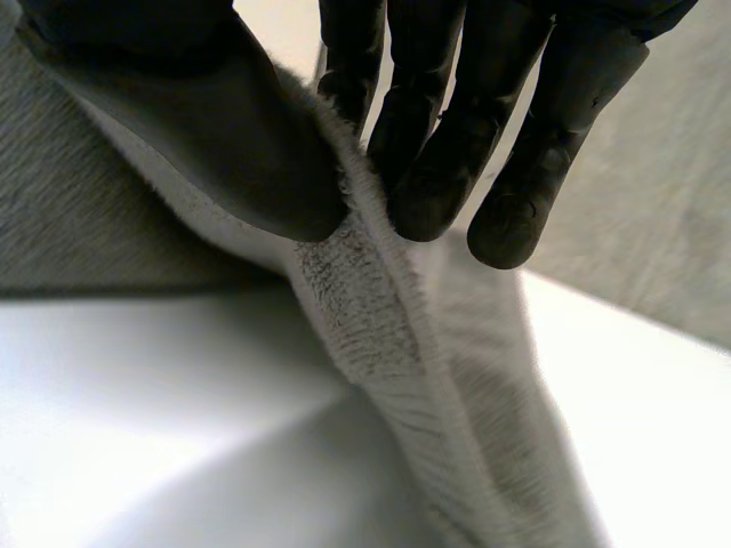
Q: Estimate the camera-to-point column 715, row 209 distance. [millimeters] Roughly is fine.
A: 443
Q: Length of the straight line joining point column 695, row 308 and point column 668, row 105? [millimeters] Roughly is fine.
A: 212
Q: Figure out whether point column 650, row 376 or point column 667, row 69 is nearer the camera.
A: point column 650, row 376
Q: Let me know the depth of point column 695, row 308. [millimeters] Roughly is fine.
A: 461
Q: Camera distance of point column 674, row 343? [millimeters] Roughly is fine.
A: 434
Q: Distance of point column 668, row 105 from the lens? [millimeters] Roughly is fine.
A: 460
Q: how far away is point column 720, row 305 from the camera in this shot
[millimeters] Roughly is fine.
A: 447
